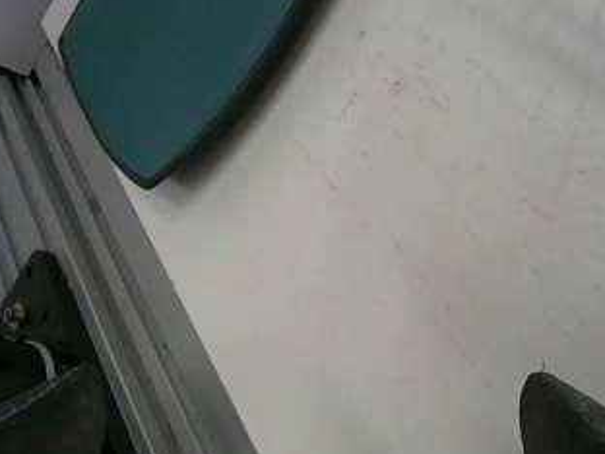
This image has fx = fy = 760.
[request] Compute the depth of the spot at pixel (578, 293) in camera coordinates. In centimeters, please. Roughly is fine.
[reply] roughly 21 cm
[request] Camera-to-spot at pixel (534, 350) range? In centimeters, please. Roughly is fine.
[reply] roughly 21 cm
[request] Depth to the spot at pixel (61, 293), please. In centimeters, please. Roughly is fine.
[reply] roughly 42 cm
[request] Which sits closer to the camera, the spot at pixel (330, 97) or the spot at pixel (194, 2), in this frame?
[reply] the spot at pixel (330, 97)
